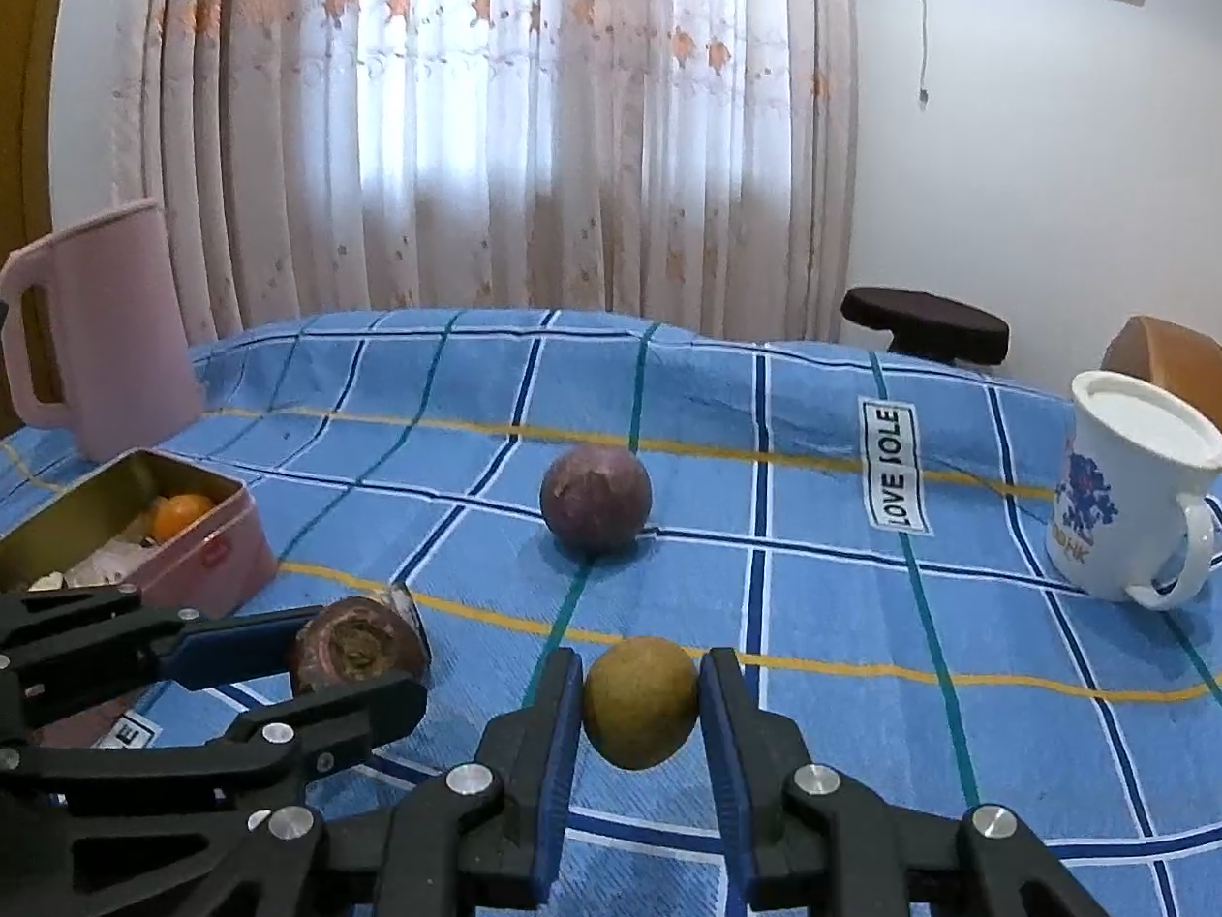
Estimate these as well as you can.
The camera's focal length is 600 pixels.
How wide should I open the fingers to get around the purple round fruit near (593,489)? Use centimeters. No need to be exact. Spell it out.

Five centimetres.

closer to camera: the white mug or the round olive-brown fruit near (641,686)?

The round olive-brown fruit.

How far is it from the white mug near (1142,459) over to the round olive-brown fruit near (641,686)? Use centimeters. No need to be exact. Spell it out.

Twenty-five centimetres.

